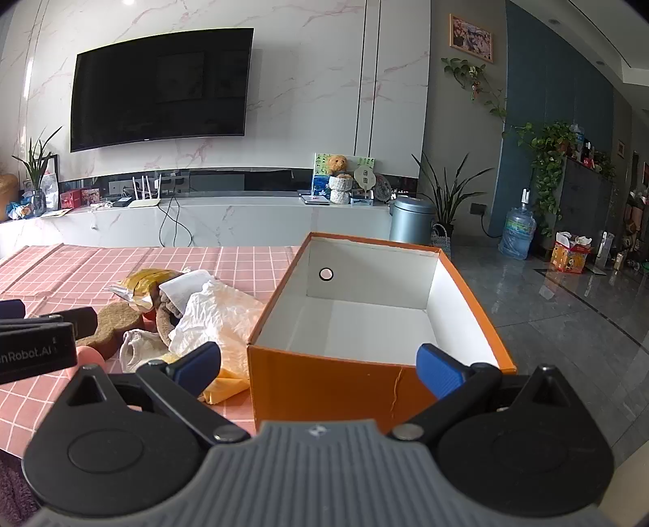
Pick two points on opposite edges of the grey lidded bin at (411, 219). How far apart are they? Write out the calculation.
Actual size: about 25.9 cm
Opposite edges: (390, 217), (435, 223)
Apparent size = sqrt((435 - 390)^2 + (223 - 217)^2) = 45 px
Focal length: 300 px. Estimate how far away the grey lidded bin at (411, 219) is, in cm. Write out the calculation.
Distance = focal length * actual size / apparent size = 300 * 25.9 / 45 = 172.7 cm
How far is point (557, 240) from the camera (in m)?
2.046
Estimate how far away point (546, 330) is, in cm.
119.2
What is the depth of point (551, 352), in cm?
103.2
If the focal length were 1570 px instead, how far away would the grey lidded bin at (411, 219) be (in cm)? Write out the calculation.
Distance = focal length * actual size / apparent size = 1570 * 25.9 / 45 = 903.6 cm
